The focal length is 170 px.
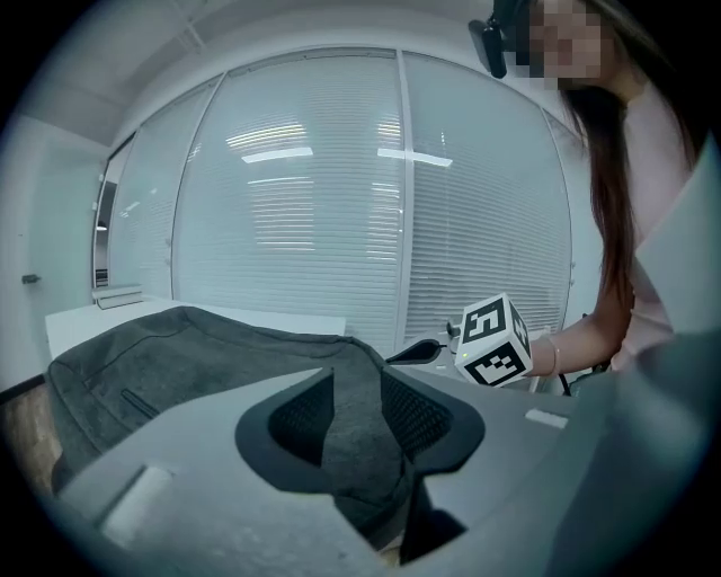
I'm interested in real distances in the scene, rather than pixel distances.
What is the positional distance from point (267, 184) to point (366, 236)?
45.8 cm

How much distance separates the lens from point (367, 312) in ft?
2.10

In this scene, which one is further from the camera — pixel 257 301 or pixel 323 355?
pixel 257 301

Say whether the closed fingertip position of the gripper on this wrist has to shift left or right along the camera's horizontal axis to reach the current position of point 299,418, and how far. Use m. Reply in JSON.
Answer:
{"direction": "left", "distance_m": 0.041}

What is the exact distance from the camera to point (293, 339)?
0.992ft

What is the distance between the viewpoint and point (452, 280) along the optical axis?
2.037 ft

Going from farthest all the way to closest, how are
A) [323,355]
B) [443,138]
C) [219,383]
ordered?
1. [443,138]
2. [323,355]
3. [219,383]

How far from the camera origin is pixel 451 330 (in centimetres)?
19.9

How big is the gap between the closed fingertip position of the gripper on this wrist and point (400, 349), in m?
0.17

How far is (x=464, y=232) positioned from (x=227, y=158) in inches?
43.25

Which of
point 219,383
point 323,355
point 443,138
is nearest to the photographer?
point 219,383

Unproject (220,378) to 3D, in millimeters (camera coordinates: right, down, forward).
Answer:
(-186, 123, 170)

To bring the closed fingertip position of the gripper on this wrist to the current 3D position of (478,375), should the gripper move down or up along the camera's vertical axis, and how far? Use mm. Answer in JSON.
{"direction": "down", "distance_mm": 39}

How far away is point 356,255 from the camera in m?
0.62

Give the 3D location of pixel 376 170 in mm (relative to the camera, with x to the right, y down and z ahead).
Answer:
(63, -443, 580)

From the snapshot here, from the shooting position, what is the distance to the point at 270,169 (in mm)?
568

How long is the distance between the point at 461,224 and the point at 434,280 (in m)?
0.25

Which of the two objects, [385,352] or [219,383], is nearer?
[219,383]

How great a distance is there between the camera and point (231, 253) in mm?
600

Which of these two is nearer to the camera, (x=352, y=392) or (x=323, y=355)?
(x=352, y=392)

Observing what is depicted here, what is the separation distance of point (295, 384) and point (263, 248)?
25.74 inches

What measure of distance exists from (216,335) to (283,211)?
1.674 ft

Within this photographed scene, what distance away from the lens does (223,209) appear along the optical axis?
577 millimetres

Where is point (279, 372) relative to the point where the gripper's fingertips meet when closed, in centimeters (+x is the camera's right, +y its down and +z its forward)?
(-12.4, 7.2, 10.6)

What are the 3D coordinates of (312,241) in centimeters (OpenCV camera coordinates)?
(-17.8, -16.3, 60.8)

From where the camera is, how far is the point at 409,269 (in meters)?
0.60

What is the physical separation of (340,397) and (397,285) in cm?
49.2
